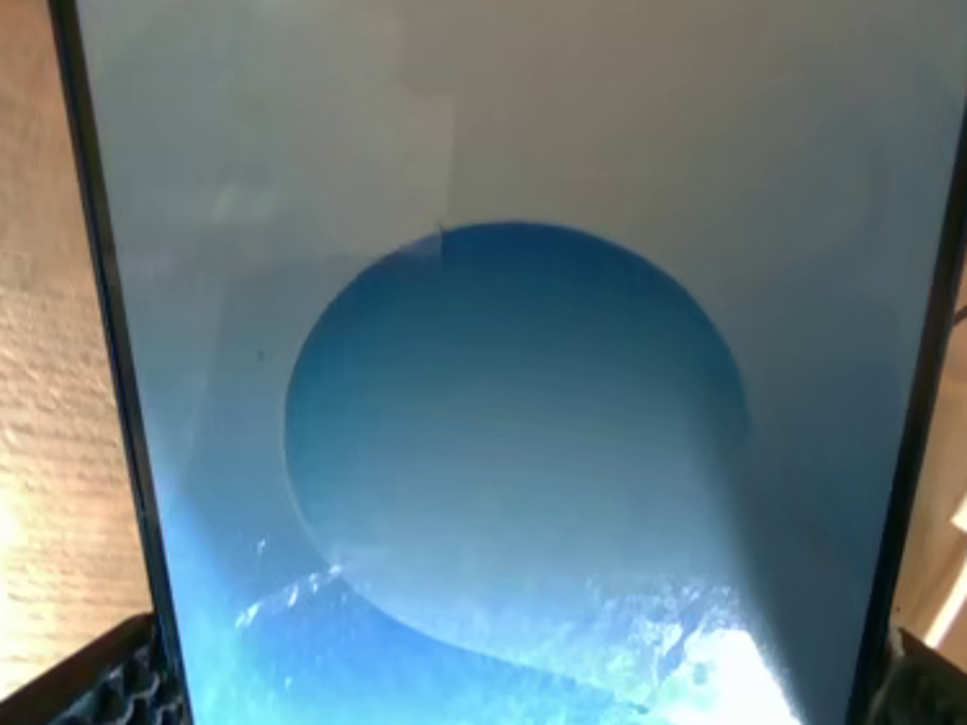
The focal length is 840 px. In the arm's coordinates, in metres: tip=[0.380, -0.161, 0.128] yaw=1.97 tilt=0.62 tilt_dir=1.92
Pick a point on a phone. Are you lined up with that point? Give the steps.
Phone: pixel (531, 168)
Where the gripper would land, going straight down: (521, 674)
Offset right in the image ≈ 0.002 m
Offset up in the image ≈ 0.057 m
Image right, in the arm's axes = (cos(yaw), sin(yaw)) = (cos(1.97), sin(1.97)) = (-0.389, 0.921)
Image up, in the arm's axes = (-sin(yaw), cos(yaw)) = (-0.921, -0.389)
Move = offset right × image right + offset up × image up = 0.002 × (-0.389, 0.921) + 0.057 × (-0.921, -0.389) = (-0.053, -0.020) m
New position = tip + move = (0.380, -0.161) + (-0.053, -0.020) = (0.327, -0.181) m
Distance to move = √((-0.053)² + (-0.020)²) = 0.057 m
Lined up (within 0.02 m)? 0.057 ≥ 0.02, so no
